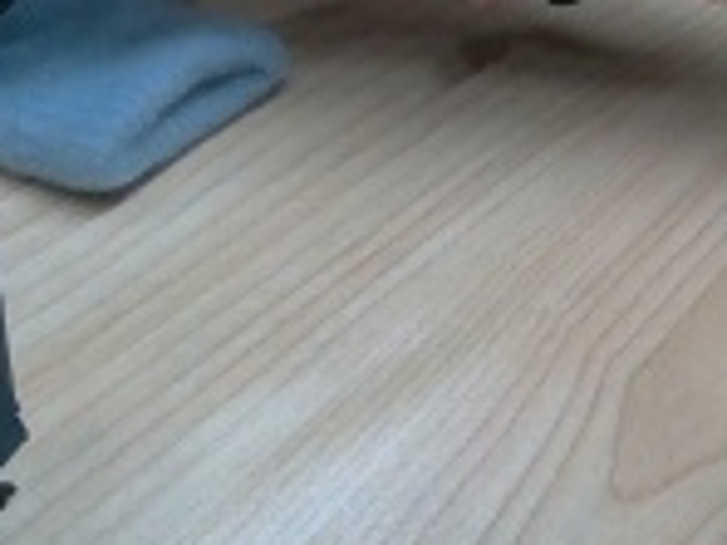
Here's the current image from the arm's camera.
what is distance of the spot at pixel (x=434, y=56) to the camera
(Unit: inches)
~9.6 in
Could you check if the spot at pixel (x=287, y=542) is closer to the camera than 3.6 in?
No
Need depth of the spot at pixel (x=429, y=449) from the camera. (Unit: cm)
~16.0 cm
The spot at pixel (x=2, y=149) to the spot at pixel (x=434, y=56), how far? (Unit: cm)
~9.8 cm
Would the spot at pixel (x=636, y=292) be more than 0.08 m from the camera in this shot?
Yes
